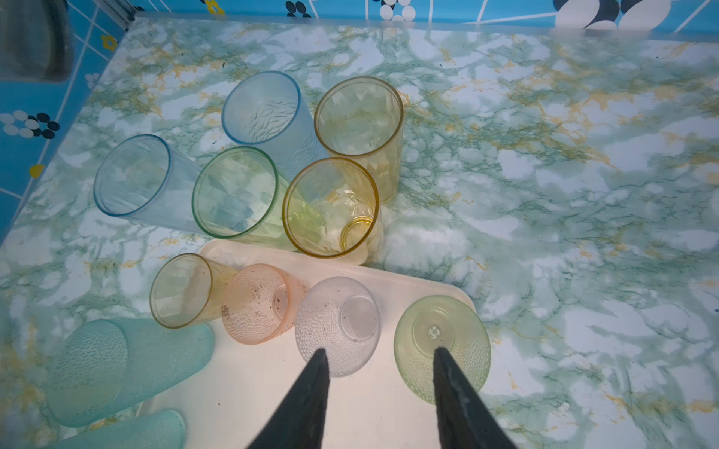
(1) How much must you move, and which ways, to put your fingers on the tray at pixel (x=228, y=399)? A rough figure will do.
Solution: It's 7 inches to the left, 9 inches down and 5 inches forward.
(2) How much must you move, and which ways, to put your fingers on the tall amber tumbler at pixel (x=360, y=111)? A rough figure will do.
Solution: It's 1 inch to the left, 2 inches up and 9 inches forward.
